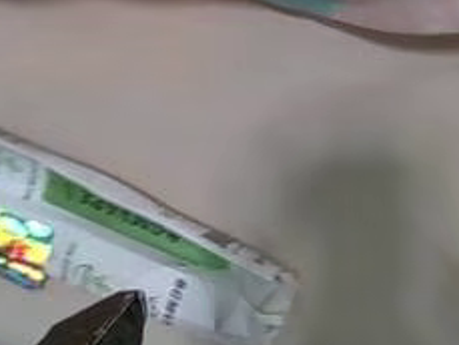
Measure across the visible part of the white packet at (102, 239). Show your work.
Actual size ~ 3.6 cm
Opposite edges: (82, 286), (126, 187)
Size in the image = sqrt((126 - 82)**2 + (286 - 187)**2) = 108 px
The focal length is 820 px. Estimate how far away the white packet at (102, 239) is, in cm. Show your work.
Depth = focal length * actual size / size in the image = 820 * 3.6 / 108 = 27.3 cm
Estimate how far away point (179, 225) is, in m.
0.272
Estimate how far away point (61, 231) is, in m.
0.272
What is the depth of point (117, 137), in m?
0.281
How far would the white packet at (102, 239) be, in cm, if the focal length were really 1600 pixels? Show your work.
Depth = focal length * actual size / size in the image = 1600 * 3.6 / 108 = 53.3 cm
